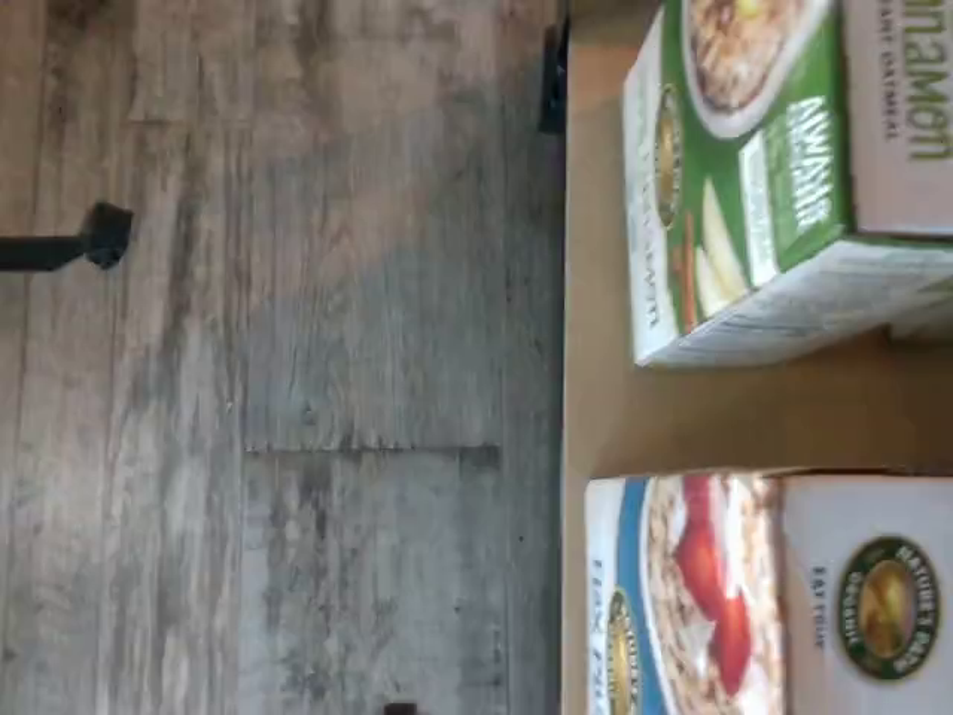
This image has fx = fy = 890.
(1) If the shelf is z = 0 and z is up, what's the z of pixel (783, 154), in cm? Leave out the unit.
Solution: 18.2
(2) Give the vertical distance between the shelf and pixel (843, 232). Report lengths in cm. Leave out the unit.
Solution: 20.2
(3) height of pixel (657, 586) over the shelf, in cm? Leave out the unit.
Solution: 12.3
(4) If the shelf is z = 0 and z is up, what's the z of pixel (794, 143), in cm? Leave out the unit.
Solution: 18.8
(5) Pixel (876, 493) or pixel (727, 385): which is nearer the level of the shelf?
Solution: pixel (727, 385)
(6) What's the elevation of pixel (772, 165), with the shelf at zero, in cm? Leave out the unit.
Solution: 17.4
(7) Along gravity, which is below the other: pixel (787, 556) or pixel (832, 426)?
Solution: pixel (832, 426)
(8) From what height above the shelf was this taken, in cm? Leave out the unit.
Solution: 38.4
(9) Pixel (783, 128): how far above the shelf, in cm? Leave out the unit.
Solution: 18.2
